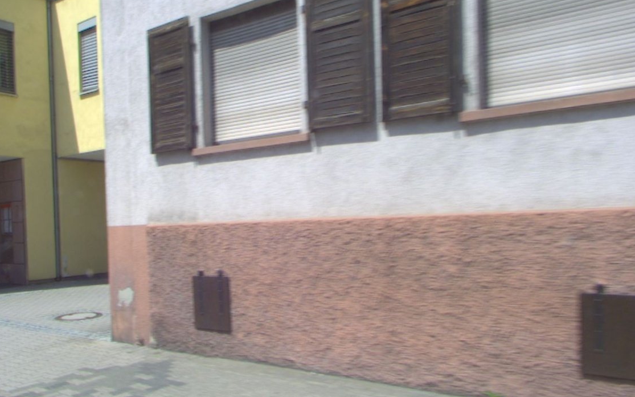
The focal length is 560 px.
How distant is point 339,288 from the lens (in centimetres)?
510

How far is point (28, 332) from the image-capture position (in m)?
7.63

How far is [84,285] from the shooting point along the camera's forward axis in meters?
12.9

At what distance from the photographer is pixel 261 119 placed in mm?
5872

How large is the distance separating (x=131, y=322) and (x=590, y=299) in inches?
196

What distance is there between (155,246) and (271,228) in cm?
168

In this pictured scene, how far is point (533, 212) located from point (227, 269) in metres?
2.97

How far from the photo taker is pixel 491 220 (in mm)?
4448

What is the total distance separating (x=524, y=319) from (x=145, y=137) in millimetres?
4539

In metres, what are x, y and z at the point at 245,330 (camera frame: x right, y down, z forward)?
(-0.75, 1.31, 5.65)

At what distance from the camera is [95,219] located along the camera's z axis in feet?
48.6

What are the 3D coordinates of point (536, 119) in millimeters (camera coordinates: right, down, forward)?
(1611, -552, 4377)

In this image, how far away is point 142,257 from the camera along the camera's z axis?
258 inches

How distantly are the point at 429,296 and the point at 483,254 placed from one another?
55cm

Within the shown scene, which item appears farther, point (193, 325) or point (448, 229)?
point (193, 325)

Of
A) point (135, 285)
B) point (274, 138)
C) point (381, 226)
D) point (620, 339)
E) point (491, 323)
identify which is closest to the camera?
point (620, 339)

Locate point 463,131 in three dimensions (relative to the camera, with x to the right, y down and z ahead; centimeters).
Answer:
(115, -50, 465)

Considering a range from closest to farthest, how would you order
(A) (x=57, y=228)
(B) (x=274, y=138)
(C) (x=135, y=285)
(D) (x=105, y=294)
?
(B) (x=274, y=138)
(C) (x=135, y=285)
(D) (x=105, y=294)
(A) (x=57, y=228)

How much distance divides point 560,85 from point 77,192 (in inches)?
505

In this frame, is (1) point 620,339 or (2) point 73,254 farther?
(2) point 73,254

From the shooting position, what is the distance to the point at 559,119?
14.1 feet

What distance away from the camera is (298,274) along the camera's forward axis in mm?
5327

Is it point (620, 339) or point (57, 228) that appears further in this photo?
point (57, 228)
